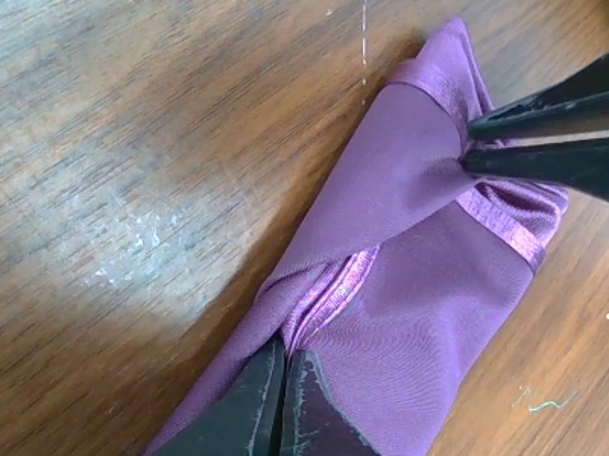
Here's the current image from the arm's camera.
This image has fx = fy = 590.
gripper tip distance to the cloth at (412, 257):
5 centimeters
